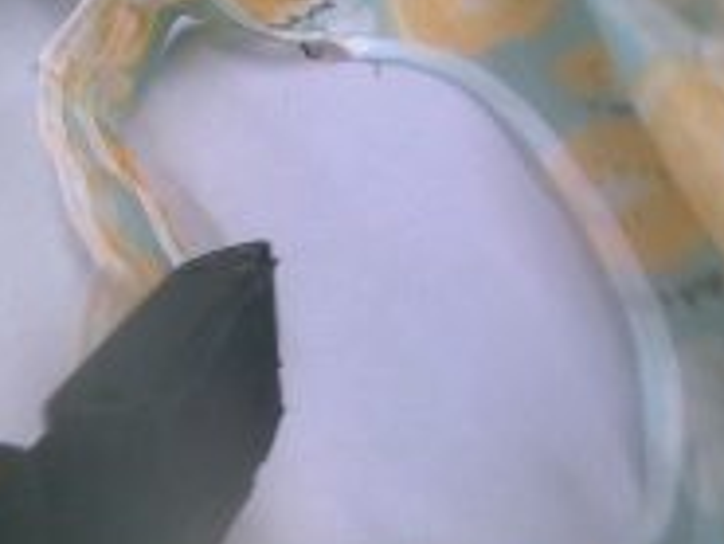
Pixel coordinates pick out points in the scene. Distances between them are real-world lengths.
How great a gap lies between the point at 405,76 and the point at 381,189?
4.2 centimetres

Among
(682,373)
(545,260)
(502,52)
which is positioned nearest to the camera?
(682,373)

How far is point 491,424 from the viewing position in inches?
6.74

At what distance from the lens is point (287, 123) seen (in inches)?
9.34

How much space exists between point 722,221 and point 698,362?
0.03 metres

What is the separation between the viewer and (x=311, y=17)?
26.2 centimetres

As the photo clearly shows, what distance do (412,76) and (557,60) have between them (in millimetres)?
41

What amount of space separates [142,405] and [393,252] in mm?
135

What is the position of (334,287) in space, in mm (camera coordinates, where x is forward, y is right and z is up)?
(200, -6, -3)

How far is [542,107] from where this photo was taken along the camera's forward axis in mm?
220

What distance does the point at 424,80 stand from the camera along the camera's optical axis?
0.24 metres

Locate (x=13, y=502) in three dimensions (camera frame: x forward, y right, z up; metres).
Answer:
(0.065, -0.024, -0.016)

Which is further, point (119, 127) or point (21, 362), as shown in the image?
point (119, 127)

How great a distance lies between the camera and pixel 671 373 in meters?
0.17

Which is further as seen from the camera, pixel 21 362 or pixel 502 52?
pixel 502 52

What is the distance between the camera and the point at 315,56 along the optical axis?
253mm

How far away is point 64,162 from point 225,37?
7.0 cm

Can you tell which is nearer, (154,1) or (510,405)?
(510,405)

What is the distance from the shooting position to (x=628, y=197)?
0.20 meters

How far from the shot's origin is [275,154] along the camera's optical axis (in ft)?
0.76

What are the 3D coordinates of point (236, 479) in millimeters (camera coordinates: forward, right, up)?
(86, -12, -20)

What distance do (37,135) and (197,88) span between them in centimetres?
4.7

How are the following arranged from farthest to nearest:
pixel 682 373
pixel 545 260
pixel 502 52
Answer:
pixel 502 52 → pixel 545 260 → pixel 682 373
